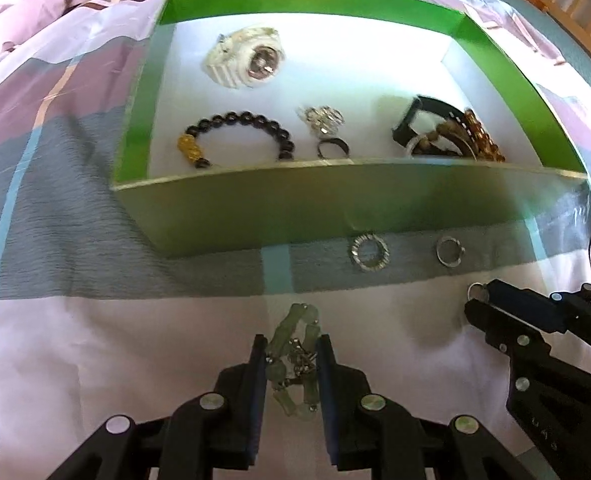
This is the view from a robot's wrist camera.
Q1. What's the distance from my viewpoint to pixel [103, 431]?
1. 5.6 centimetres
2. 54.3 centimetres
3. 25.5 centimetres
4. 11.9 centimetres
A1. 1

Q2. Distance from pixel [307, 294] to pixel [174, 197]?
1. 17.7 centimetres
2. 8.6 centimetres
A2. 2

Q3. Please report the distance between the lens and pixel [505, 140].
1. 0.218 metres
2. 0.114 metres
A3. 1

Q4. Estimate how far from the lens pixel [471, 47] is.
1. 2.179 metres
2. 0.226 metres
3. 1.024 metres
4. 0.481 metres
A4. 2

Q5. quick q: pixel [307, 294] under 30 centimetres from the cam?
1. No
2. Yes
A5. 2

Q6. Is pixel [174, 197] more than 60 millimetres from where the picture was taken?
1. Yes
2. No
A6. 1

